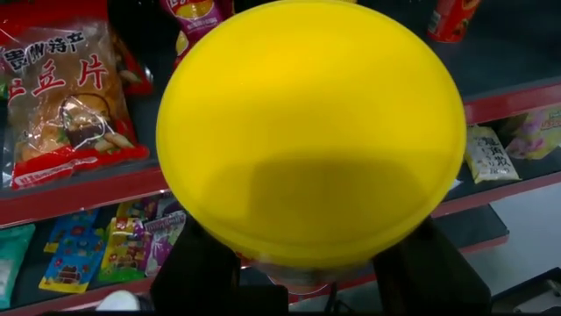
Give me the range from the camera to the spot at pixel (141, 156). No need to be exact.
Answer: roughly 38 centimeters
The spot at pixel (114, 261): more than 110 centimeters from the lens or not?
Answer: no
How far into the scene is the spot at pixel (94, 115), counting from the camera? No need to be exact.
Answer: roughly 37 centimeters
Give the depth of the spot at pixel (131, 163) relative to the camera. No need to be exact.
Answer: roughly 38 centimeters
